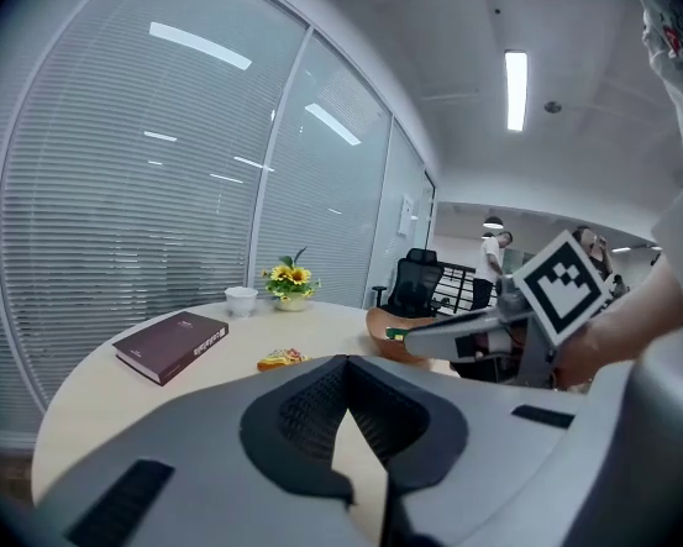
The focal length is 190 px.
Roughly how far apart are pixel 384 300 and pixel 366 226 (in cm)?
91.3

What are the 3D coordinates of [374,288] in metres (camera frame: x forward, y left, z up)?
(1.753, -0.317, -0.142)

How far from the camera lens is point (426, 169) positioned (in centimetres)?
234.8

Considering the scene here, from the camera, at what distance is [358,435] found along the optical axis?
0.234m

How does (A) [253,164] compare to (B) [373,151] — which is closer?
(A) [253,164]

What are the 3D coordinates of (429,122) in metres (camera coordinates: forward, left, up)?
(2.138, -1.303, 2.233)

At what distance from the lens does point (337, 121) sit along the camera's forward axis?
991 mm

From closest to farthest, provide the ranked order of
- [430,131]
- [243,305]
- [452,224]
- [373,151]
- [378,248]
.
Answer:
[243,305] < [373,151] < [378,248] < [430,131] < [452,224]

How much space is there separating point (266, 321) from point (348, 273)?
935 mm

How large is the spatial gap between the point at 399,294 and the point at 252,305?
169.8 centimetres

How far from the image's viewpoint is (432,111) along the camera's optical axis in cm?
202.1

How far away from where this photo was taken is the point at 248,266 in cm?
81.2

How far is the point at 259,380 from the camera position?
0.078 m

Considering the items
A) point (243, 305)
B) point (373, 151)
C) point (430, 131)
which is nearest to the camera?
point (243, 305)

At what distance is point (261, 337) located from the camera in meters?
0.471

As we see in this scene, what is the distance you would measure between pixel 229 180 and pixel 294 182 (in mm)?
335

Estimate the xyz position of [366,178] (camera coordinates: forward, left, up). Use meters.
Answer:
(1.341, -0.191, 0.740)

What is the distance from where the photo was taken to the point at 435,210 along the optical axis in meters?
3.040

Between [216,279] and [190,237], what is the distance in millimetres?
209

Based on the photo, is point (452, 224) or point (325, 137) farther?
point (452, 224)

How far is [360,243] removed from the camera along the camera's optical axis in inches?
57.92

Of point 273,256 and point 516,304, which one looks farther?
point 273,256

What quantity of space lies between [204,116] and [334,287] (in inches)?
47.44
